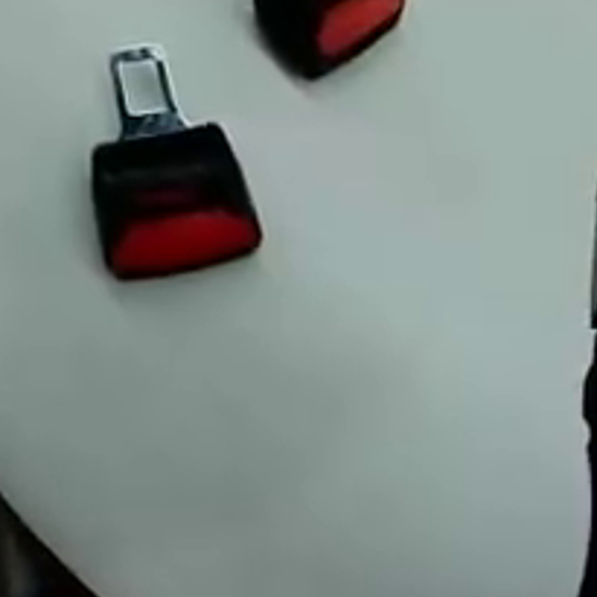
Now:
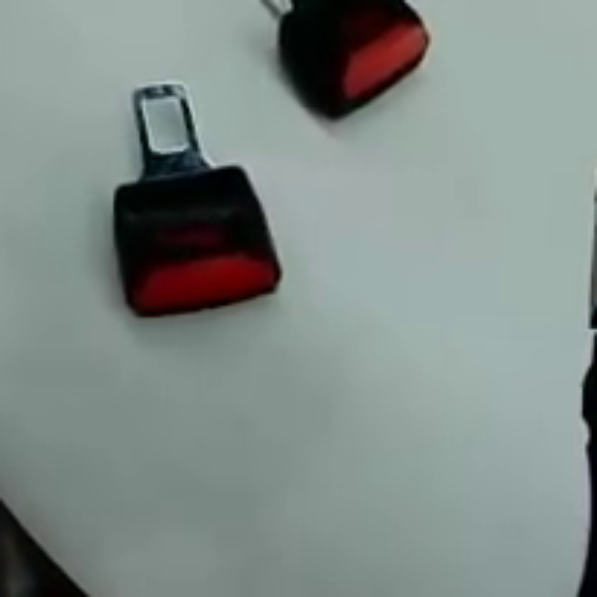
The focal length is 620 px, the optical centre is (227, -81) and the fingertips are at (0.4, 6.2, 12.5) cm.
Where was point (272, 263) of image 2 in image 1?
[252, 222]
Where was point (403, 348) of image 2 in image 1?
[388, 308]
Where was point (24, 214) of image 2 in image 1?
[5, 187]
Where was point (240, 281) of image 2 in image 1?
[220, 240]
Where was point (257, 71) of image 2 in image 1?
[234, 34]
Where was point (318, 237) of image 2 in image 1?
[298, 194]
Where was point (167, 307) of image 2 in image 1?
[147, 268]
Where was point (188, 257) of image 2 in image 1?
[165, 214]
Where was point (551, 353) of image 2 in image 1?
[542, 324]
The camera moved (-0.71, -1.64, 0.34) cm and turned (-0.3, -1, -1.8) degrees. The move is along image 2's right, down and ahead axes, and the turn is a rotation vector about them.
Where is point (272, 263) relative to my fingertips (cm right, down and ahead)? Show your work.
In image 1: (252, 222)
Lens distortion: too large to triangulate
Depth by eye: about 18.7 cm
Right of the camera: about 1.5 cm
Down from the camera: about 11.7 cm
From the fingertips = (right, down, depth) - fingertips = (1.5, 11.7, 18.7) - (0.4, 6.2, 12.5) = (1.1, 5.5, 6.2) cm
Is that point where the fingertips would close? no
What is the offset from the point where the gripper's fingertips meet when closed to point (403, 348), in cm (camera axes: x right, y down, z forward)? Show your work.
In image 1: (388, 308)
Lens distortion: too large to triangulate
Depth by eye: about 17.6 cm
Right of the camera: about 6.3 cm
Down from the camera: about 15.3 cm
From the fingertips = (right, down, depth) - fingertips = (6.3, 15.3, 17.6) - (0.4, 6.2, 12.5) = (5.9, 9.1, 5.1) cm
Is that point where the fingertips would close? no
